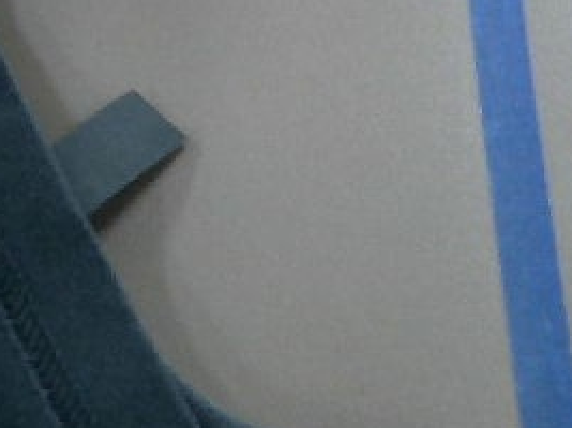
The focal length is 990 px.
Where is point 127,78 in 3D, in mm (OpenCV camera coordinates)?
(-32, -28, 200)

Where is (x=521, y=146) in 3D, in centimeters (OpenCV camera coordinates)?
(4.3, -1.3, 18.6)

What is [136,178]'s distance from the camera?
191mm

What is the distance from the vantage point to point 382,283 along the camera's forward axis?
0.599 feet

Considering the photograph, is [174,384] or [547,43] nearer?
[174,384]

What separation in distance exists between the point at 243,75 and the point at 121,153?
1.14 inches

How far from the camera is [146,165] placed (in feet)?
0.629

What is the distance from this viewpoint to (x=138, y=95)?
0.646 ft

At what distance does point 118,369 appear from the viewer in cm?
17.1

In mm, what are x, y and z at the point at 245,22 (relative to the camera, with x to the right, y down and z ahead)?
(-8, -39, 200)

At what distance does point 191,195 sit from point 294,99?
2.8 centimetres

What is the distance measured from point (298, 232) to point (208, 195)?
1.9cm

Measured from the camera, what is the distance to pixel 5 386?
170 mm

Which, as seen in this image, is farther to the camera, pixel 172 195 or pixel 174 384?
pixel 172 195

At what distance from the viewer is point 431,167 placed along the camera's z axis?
0.187 metres

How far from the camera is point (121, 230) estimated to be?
0.191 meters

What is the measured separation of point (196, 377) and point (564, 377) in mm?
64

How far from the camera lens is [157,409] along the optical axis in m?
0.168

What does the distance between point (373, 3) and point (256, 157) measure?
1.55 inches
